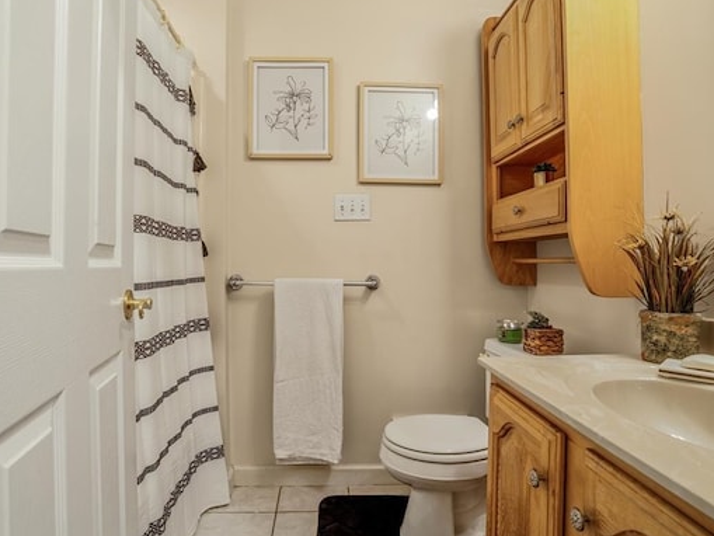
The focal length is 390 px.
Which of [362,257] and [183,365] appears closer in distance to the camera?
[183,365]

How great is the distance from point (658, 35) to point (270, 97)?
4.48 ft

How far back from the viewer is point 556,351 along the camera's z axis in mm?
1352

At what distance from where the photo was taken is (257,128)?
1.71 metres

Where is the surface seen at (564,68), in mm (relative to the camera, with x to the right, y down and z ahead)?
(605, -587, 1182)

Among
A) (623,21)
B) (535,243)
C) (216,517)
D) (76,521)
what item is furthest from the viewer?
(535,243)

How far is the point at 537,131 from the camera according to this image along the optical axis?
4.32 feet

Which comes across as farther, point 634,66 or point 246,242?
point 246,242

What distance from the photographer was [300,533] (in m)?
1.42

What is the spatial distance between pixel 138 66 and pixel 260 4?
0.89 meters

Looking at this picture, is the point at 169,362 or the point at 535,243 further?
the point at 535,243

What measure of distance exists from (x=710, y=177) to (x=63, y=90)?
54.3 inches

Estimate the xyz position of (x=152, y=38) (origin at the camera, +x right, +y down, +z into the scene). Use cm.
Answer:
(-64, -72, 117)

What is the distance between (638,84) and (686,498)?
1175 mm

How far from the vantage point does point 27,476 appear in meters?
0.45

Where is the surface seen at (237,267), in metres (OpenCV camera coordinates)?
(-0.54, 0.00, 1.71)

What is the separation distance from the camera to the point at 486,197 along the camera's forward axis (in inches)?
69.0

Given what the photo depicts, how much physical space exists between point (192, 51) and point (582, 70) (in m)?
1.44

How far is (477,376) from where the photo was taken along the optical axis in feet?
5.93

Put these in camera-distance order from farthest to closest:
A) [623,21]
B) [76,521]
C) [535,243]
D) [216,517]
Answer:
1. [535,243]
2. [216,517]
3. [623,21]
4. [76,521]

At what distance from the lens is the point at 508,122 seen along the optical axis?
4.93 feet

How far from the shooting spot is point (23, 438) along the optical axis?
45cm

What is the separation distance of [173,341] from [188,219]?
46cm
